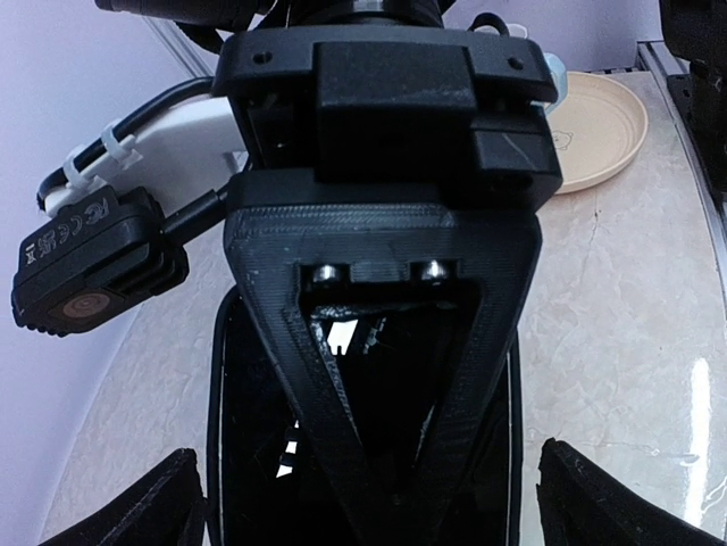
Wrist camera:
lens-to-black slab located at (244, 437) distance: 8.6 centimetres
shallower of the spot at (316, 385) and the spot at (668, 109): the spot at (316, 385)
3D dist the spot at (316, 385) to the black slab located at (244, 437): 2.6 centimetres
